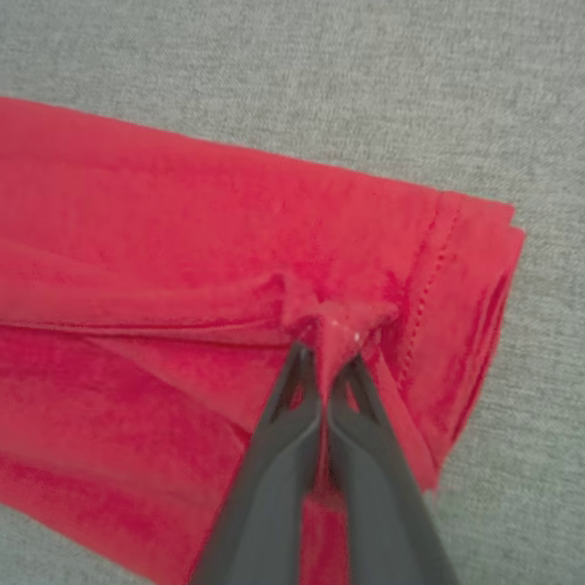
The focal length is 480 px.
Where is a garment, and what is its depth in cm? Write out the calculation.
Position in the image: (9, 283)
Opposite edges: (14, 506), (104, 118)
Size in pixels = √((104 - 14)² + (506 - 118)²) = 398 px
True size ≈ 11.9 cm
Depth = focal length · true size / size in pixels = 480 · 11.9 / 398 = 14.4 cm
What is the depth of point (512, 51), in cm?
13.0
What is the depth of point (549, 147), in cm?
12.3
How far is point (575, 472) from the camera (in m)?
0.111
